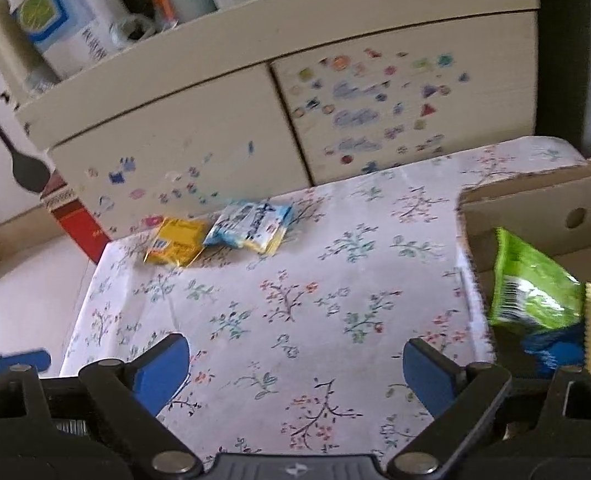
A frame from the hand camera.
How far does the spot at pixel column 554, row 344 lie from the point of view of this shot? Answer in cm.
About 17.3 cm.
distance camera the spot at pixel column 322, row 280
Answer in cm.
About 34.3 cm.
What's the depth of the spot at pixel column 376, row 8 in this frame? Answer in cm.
About 30.9 cm.
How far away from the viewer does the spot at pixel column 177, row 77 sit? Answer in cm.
About 34.6 cm.
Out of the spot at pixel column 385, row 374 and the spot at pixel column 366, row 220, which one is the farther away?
The spot at pixel column 366, row 220.
